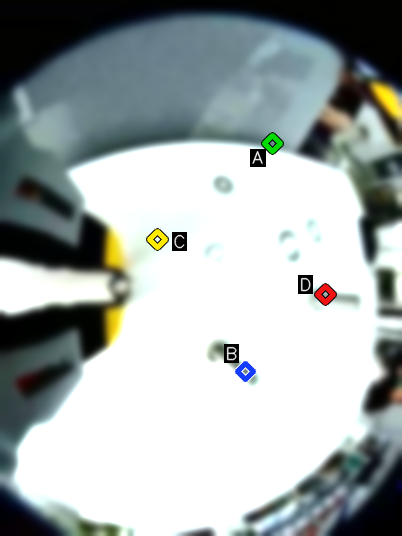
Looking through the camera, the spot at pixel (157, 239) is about 135 millimetres away.
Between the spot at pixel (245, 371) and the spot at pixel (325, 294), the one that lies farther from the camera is the spot at pixel (325, 294).
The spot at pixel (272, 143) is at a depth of 190 millimetres.
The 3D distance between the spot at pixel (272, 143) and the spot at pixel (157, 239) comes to 229 millimetres.
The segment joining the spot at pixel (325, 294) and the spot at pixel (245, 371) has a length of 145 millimetres.
